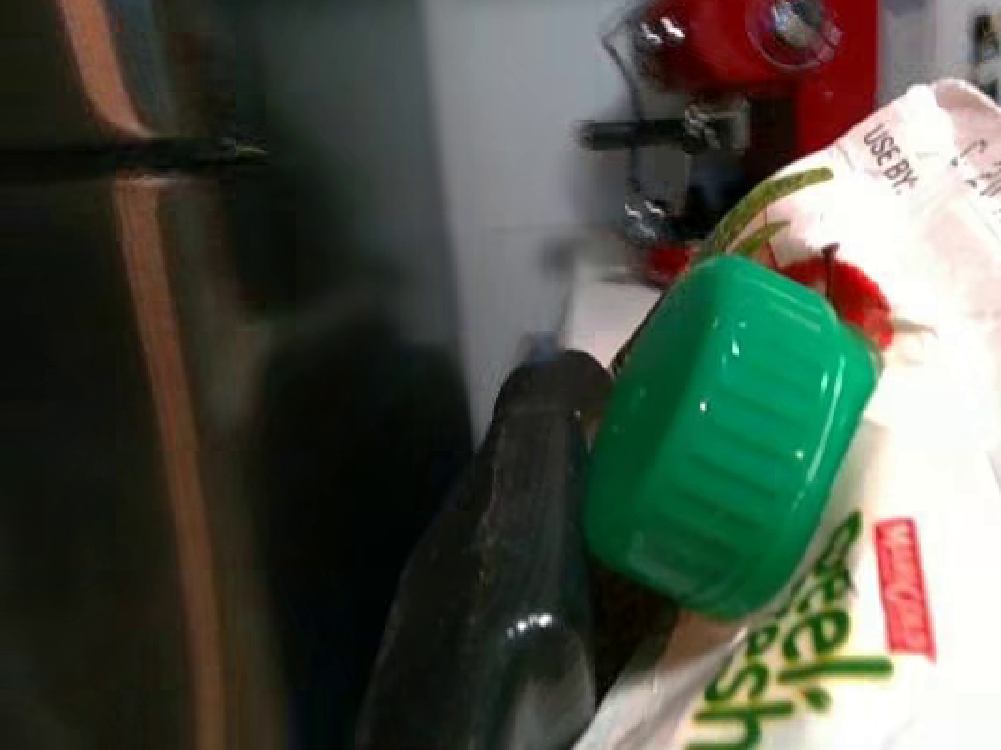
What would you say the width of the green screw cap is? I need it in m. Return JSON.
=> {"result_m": 0.021}
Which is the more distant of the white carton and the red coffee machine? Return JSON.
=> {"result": "red coffee machine"}
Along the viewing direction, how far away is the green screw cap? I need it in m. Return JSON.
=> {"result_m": 0.061}
